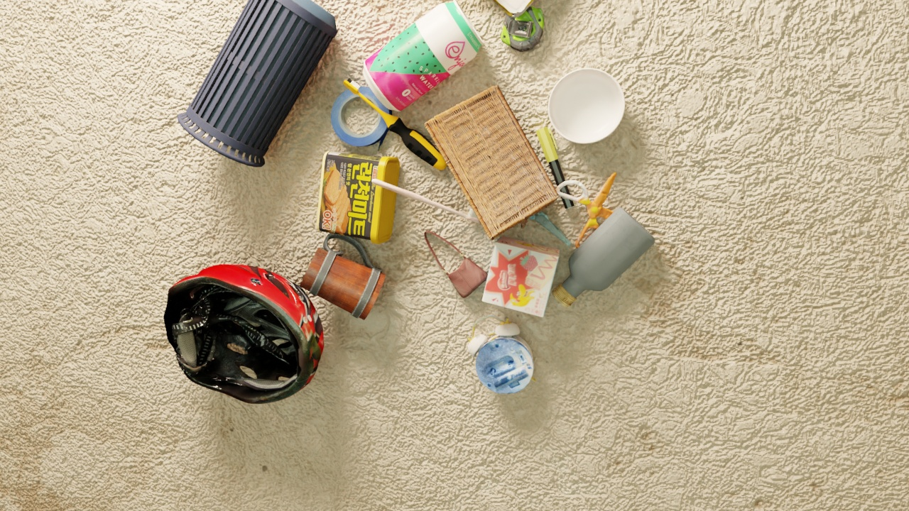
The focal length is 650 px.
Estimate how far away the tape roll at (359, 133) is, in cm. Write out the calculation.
Opposite edges: (360, 86), (360, 146)
True size: about 9.3 cm
Apparent size = 146 - 86 = 60 px
Depth = focal length * true size / apparent size = 650 * 9.3 / 60 = 100.8 cm
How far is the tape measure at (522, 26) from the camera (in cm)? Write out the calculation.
Opposite edges: (530, 6), (530, 49)
True size: about 6.2 cm
Apparent size = 49 - 6 = 43 px
Depth = focal length * true size / apparent size = 650 * 6.2 / 43 = 93.7 cm
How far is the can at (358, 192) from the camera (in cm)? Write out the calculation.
Opposite edges: (359, 154), (359, 238)
True size: about 12.9 cm
Apparent size = 238 - 154 = 84 px
Depth = focal length * true size / apparent size = 650 * 12.9 / 84 = 99.8 cm
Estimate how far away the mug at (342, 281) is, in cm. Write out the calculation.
Opposite edges: (312, 257), (379, 292)
True size: about 11.7 cm
Apparent size = sqrt((379 - 312)^2 + (292 - 257)^2) = 76 px
Depth = focal length * true size / apparent size = 650 * 11.7 / 76 = 100.1 cm
